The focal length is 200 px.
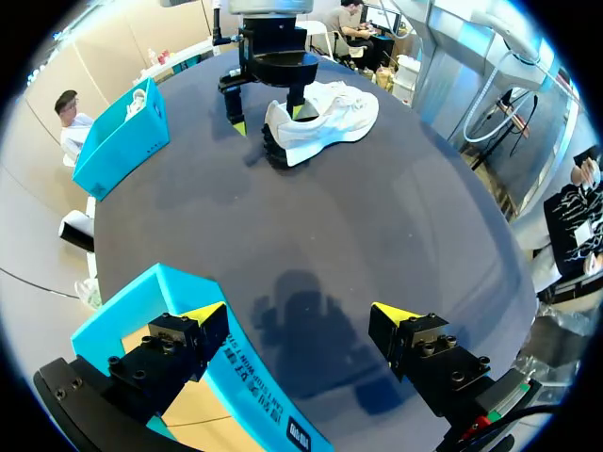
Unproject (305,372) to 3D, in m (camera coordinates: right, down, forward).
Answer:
(0.009, 0.212, 0.243)

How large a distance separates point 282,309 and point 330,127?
31.5 centimetres

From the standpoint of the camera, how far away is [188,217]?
1.101ft

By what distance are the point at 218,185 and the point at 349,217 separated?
251 millimetres

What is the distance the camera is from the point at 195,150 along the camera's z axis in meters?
0.398

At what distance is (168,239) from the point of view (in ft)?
1.056

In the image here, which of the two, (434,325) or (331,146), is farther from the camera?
(331,146)

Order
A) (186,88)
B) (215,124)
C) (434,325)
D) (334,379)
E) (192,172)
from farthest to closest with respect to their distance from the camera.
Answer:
(186,88) > (215,124) > (192,172) > (334,379) > (434,325)

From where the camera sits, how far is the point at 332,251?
0.307 meters

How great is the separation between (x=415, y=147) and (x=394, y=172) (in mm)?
120

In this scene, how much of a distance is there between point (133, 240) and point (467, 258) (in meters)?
0.702

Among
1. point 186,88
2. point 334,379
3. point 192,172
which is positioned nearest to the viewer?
point 334,379

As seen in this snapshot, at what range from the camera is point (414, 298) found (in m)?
0.274

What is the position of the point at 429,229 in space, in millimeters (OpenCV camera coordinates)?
(240, -2, 315)

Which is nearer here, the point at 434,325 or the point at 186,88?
the point at 434,325

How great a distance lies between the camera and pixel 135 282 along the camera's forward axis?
0.508ft

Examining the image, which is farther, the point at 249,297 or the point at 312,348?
the point at 249,297

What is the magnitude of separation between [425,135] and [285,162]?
37.7 cm

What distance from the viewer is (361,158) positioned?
0.370 meters

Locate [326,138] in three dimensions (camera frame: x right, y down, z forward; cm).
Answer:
(5.1, -17.5, 35.0)

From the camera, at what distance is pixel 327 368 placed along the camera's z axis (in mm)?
244

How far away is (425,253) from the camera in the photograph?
300 mm

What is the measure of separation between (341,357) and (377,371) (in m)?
0.068
